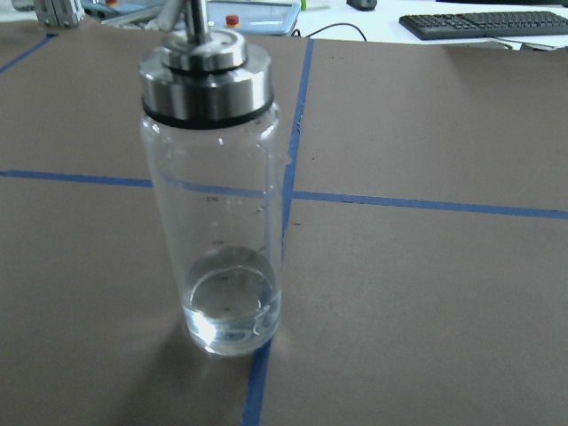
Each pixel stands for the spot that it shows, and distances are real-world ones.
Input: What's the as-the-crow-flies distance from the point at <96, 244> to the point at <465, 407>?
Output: 10.5 in
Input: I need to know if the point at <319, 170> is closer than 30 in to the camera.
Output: yes
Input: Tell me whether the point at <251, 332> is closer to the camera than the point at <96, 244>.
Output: yes
